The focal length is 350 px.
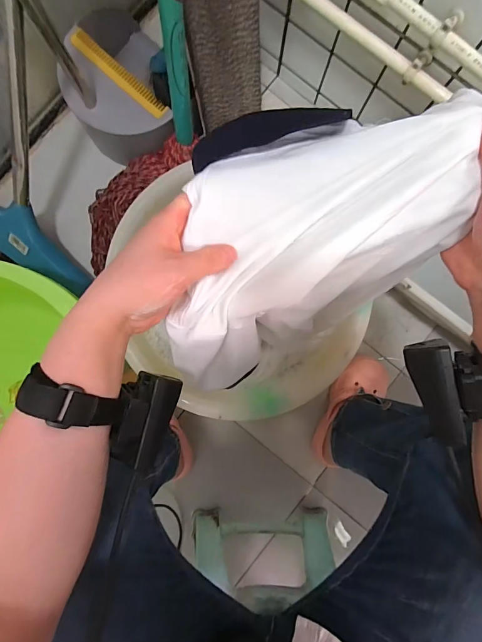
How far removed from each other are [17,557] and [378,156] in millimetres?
325

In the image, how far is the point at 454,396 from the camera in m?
0.231

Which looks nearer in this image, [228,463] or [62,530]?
[62,530]

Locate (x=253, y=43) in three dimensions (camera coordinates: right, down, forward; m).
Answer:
(0.020, -0.435, 0.551)

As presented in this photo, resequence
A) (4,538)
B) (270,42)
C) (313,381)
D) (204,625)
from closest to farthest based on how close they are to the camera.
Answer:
(4,538) < (204,625) < (313,381) < (270,42)

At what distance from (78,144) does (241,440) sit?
2.273 feet

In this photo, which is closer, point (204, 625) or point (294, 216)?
point (294, 216)

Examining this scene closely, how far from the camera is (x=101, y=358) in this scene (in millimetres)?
235

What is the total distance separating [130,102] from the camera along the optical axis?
62.4cm

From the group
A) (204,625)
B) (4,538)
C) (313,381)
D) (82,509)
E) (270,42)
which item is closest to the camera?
(4,538)

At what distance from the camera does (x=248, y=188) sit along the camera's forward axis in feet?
0.811

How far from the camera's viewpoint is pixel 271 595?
19.51 inches

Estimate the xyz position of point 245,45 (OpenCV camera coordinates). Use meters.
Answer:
(0.006, -0.433, 0.553)

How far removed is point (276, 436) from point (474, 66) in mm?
665

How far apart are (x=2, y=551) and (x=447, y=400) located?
287mm

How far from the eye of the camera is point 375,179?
0.227 metres

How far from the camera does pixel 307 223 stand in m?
0.252

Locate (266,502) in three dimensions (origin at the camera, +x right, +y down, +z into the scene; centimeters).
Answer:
(4.9, 35.3, 68.3)

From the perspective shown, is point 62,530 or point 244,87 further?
point 244,87

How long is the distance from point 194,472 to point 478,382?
607mm

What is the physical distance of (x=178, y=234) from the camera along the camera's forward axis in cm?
25.4

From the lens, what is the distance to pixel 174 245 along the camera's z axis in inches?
9.89

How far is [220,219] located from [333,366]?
399 millimetres
